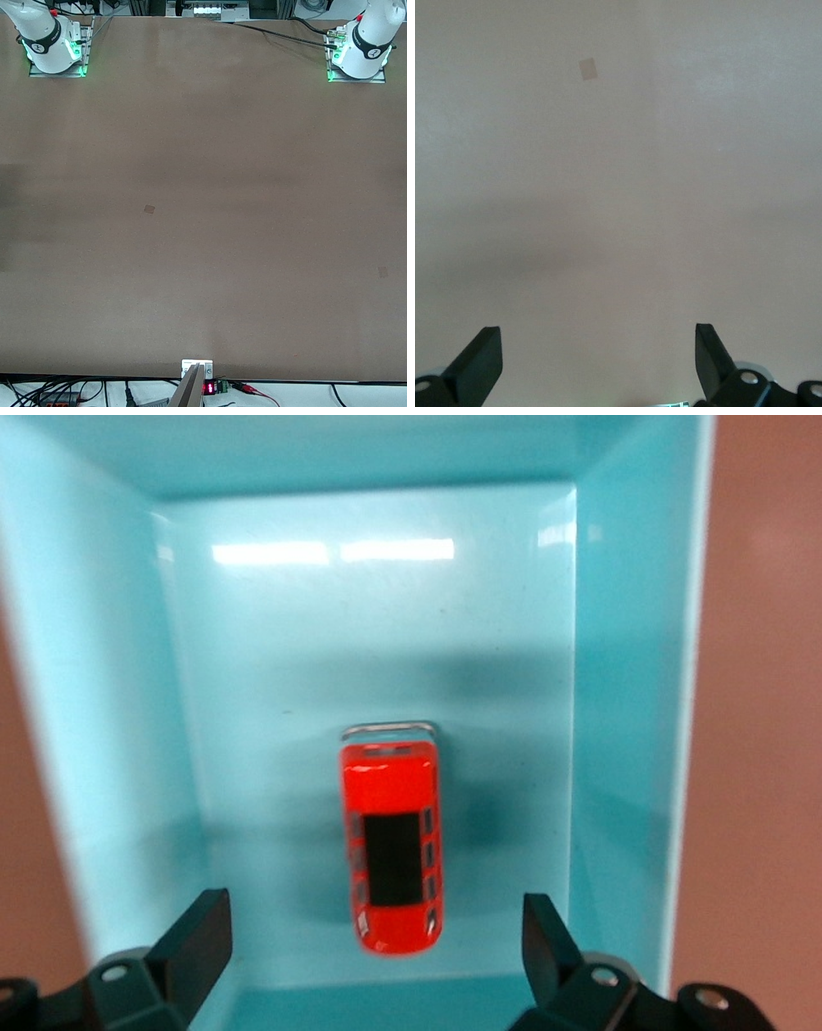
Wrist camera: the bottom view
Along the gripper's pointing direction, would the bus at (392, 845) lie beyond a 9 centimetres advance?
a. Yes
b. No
b
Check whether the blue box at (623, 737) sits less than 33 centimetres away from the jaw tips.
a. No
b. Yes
b
